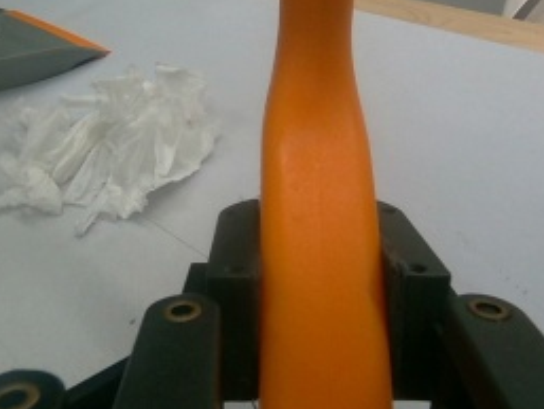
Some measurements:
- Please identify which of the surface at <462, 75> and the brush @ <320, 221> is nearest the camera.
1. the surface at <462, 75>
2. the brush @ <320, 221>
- 2.
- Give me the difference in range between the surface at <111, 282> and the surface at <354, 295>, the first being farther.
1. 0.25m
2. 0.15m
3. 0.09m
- 2.
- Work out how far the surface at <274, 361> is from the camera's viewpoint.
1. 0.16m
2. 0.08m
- 2.
